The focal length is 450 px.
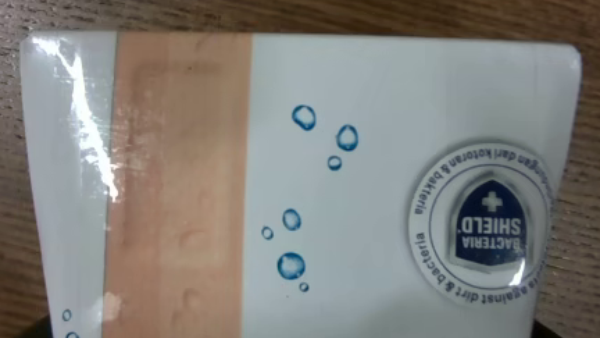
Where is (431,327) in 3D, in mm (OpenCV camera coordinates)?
(18, 22, 64)

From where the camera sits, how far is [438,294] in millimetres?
63

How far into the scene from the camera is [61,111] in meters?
0.061

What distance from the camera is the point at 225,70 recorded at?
6.0 centimetres

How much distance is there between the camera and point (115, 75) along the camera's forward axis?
0.060m

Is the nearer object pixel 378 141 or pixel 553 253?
pixel 378 141

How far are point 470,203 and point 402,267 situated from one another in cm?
1.3

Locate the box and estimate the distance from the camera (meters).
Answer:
(317, 194), 0.062 meters

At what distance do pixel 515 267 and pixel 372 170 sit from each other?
0.024 metres

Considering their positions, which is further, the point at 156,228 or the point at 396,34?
the point at 396,34

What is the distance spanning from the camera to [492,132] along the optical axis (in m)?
0.062

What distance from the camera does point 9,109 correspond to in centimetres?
10.4

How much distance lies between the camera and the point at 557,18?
0.099 metres

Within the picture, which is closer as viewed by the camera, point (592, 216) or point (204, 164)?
point (204, 164)

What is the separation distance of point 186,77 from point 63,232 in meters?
0.028

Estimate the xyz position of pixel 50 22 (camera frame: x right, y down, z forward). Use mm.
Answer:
(-58, -34, 102)

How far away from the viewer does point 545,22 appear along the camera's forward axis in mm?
99
